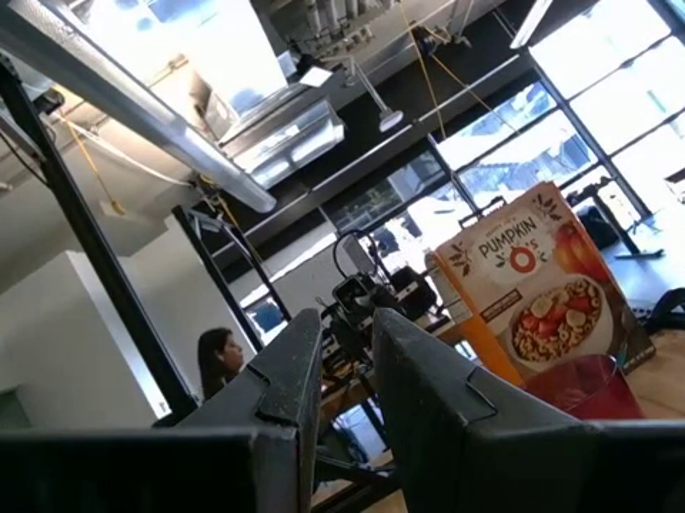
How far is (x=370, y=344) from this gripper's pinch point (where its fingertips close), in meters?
0.539

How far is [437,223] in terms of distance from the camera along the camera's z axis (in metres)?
5.073

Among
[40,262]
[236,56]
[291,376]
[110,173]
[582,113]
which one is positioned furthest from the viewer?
[582,113]

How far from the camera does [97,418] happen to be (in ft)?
13.459

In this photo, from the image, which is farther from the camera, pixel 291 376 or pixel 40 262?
pixel 40 262

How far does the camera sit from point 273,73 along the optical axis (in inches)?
133.56

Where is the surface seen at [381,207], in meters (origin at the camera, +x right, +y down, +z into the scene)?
(0.417, -0.537, 5.151)

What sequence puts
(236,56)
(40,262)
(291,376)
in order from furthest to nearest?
(40,262), (236,56), (291,376)

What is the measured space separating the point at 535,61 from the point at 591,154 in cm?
110.8

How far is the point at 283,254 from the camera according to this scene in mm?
5212

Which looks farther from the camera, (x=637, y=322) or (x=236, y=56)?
(x=236, y=56)

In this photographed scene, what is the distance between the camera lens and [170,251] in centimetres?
481.2

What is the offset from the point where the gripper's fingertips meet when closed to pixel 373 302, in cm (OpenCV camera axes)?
(3.6, 4.3, 51.7)

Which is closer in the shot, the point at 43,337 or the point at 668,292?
the point at 668,292

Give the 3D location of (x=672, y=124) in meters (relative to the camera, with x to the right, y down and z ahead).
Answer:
(3.198, -1.282, 4.699)

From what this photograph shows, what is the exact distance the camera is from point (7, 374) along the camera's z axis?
13.483 feet

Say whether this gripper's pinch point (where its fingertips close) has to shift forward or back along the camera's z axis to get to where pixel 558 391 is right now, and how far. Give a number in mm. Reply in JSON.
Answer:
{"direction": "forward", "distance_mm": 273}

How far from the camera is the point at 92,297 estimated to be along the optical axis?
4.194 metres

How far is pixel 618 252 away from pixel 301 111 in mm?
3442

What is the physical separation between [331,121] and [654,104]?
319.1 centimetres

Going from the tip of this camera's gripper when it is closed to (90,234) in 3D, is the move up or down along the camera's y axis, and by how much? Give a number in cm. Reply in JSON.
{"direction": "up", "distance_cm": 5.5}

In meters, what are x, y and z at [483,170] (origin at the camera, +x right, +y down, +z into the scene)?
(1.470, -0.910, 5.024)

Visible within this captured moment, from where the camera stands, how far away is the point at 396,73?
5.074 metres

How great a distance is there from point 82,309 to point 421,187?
360.6 cm

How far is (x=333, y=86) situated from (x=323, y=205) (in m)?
1.306

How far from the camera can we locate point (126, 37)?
8.673ft

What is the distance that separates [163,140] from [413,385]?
126.76 inches
